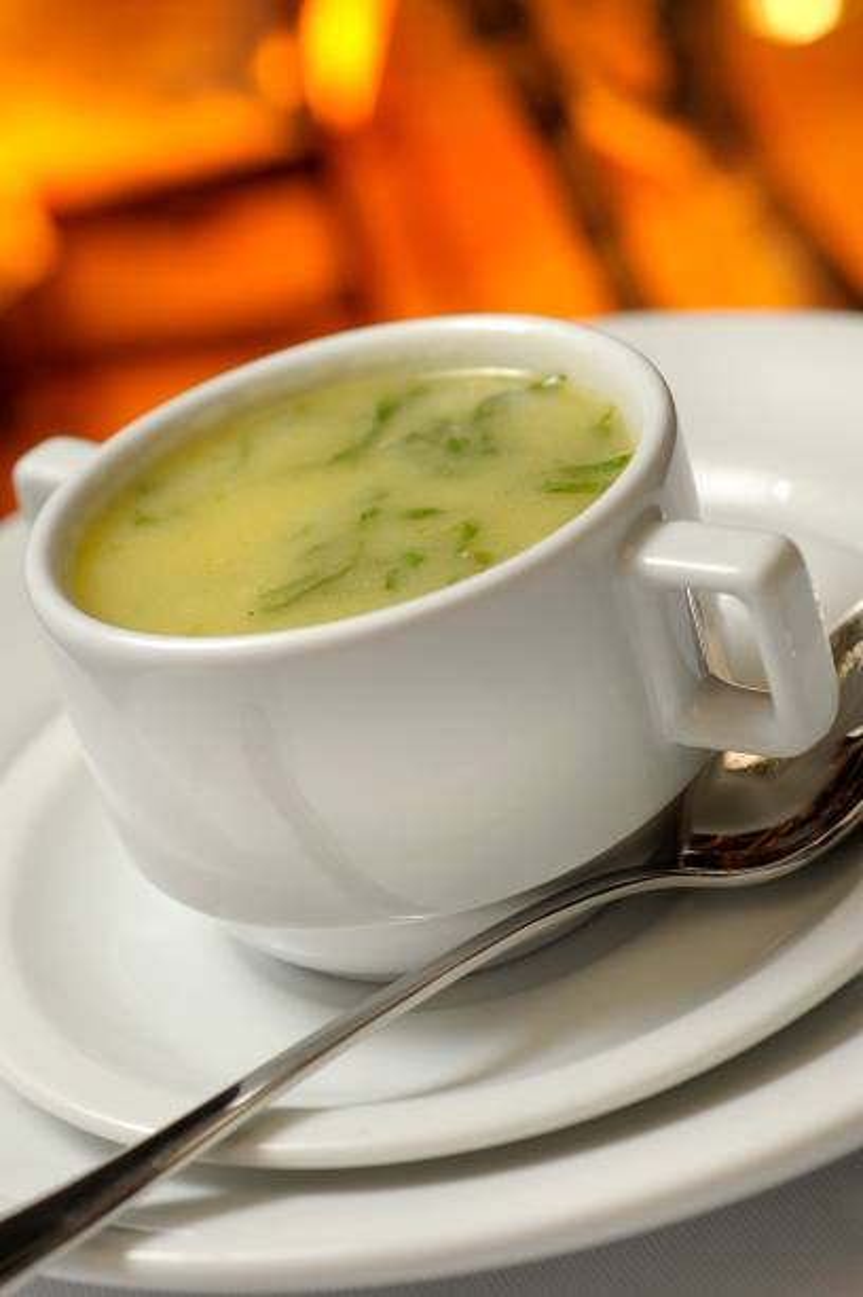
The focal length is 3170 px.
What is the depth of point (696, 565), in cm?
45.9
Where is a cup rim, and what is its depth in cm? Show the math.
Pixel: (375, 618)
Endpoints: (32, 587), (667, 396)
Span in the image = √((667 − 32)² + (587 − 396)²) = 663 px
Physical span ≈ 10.2 cm
Depth = focal length × physical span / span in the image = 3170 × 10.2 / 663 = 48.8 cm
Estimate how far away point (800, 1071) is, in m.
0.45
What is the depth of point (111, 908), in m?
0.53
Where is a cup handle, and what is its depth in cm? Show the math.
Pixel: (773, 627)
Endpoints: (684, 521), (785, 756)
Span in the image = √((785 − 684)² + (756 − 521)²) = 256 px
Physical span ≈ 3.8 cm
Depth = focal length × physical span / span in the image = 3170 × 3.8 / 256 = 47.1 cm
